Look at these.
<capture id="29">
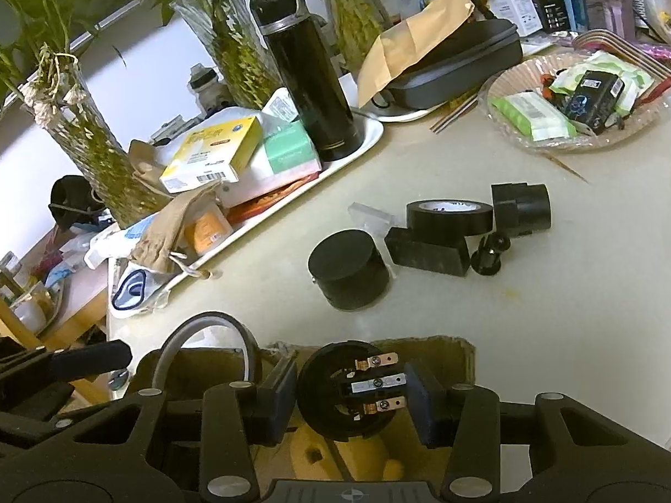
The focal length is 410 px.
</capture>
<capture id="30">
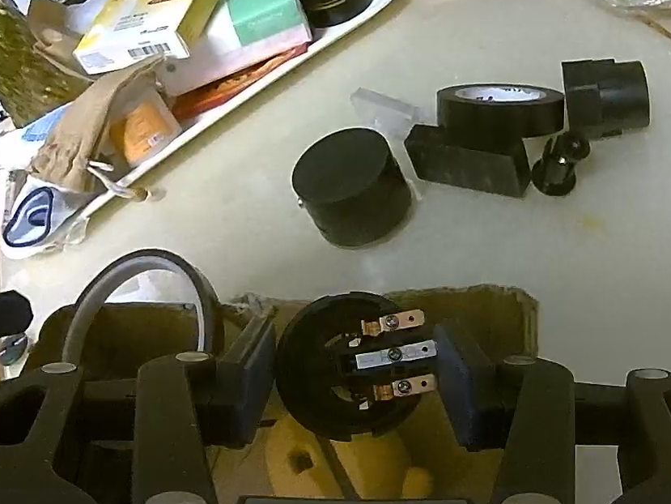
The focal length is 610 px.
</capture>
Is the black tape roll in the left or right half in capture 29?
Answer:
right
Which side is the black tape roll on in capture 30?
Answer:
right
